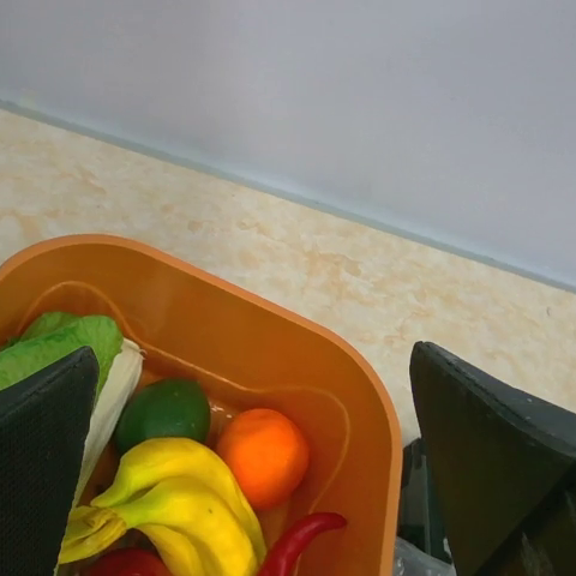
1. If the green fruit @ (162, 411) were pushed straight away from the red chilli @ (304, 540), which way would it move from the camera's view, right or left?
left
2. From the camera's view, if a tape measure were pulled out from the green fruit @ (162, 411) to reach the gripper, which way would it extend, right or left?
right
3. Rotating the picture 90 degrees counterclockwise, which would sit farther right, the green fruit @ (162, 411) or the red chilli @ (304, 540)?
the red chilli
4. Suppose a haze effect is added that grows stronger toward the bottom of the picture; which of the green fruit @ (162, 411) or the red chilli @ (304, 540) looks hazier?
the red chilli
